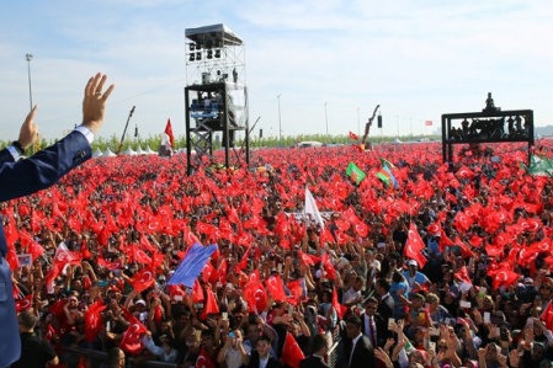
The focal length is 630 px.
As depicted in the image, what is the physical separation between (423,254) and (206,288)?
4.51 m

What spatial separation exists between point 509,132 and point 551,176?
5721 millimetres

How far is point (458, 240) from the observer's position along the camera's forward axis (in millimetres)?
11875

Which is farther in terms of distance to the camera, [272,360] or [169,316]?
[169,316]

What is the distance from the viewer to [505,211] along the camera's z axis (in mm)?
14169

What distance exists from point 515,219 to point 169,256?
7.95 meters

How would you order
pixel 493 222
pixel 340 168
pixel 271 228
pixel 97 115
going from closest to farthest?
pixel 97 115, pixel 493 222, pixel 271 228, pixel 340 168

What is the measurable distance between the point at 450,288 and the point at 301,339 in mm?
3199

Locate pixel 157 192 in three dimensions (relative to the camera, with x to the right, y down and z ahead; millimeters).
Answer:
(-4449, 324, 23415)

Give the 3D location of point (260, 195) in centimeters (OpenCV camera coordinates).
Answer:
(-54, 36, 2104)

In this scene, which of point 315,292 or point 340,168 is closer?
point 315,292

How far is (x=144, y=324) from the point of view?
26.3 feet

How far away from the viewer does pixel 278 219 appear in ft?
45.9

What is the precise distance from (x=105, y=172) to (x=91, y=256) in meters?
22.1

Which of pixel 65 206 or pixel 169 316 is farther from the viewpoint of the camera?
pixel 65 206

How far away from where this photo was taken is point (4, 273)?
2038 mm

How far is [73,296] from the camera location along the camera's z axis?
871 centimetres

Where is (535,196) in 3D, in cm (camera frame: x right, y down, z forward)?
(658, 30, 1672)

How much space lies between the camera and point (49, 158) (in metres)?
1.92

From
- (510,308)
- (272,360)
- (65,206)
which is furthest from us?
(65,206)

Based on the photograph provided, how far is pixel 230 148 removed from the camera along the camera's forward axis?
4071cm

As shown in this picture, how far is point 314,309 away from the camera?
8.32 m

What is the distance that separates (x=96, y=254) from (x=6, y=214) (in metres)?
6.47
